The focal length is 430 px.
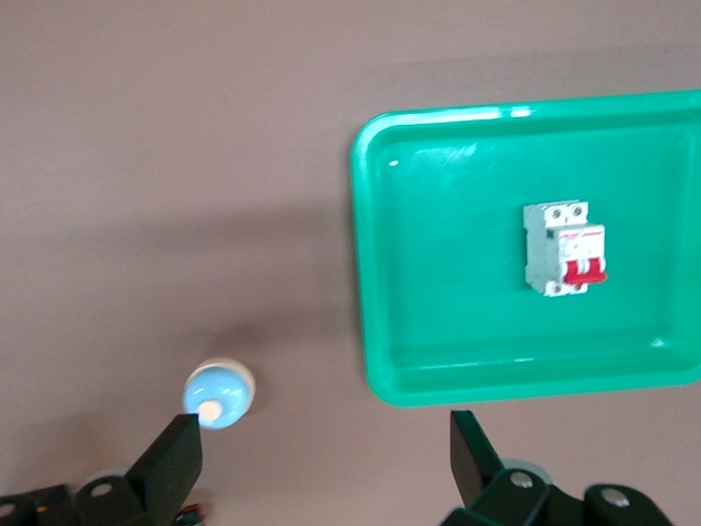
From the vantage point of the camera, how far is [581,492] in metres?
0.458

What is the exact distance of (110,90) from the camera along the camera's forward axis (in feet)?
1.169

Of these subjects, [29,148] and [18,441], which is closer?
[29,148]

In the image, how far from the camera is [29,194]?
0.374m

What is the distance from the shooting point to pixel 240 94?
360 millimetres

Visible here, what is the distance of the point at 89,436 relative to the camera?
1.407ft

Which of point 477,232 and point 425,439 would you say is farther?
point 425,439

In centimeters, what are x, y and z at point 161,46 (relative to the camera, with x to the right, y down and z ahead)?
(-15.9, -18.2, 35.0)

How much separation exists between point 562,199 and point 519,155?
59 millimetres

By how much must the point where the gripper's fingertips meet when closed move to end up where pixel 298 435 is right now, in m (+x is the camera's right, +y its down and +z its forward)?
(-0.045, 0.116, 0.270)

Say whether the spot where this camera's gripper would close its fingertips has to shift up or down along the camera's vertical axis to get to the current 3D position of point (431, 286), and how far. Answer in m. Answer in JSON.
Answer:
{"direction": "up", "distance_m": 0.039}

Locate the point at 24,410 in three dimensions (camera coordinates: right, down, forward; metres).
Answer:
(-0.329, 0.146, 0.421)

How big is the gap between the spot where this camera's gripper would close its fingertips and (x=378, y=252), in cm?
22.8

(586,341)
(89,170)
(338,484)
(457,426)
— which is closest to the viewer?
(457,426)

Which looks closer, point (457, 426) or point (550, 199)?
point (457, 426)

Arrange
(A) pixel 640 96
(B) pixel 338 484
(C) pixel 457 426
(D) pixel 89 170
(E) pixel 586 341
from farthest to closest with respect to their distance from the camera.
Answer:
(B) pixel 338 484, (E) pixel 586 341, (D) pixel 89 170, (A) pixel 640 96, (C) pixel 457 426

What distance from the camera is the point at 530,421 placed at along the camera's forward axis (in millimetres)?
436

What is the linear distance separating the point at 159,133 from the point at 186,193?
55mm

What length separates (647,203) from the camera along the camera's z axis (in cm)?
38.8

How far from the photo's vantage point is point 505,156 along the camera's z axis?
1.235 feet

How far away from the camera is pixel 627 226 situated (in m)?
0.393

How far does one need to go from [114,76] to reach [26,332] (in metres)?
0.255

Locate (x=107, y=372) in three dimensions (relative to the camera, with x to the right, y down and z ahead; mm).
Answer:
(-241, 106, 414)

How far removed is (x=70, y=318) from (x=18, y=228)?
9.3 centimetres

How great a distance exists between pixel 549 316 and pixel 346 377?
207 millimetres

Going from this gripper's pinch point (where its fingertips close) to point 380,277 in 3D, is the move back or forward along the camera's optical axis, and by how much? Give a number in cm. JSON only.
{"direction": "forward", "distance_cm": 22.0}

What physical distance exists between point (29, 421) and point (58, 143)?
279 mm
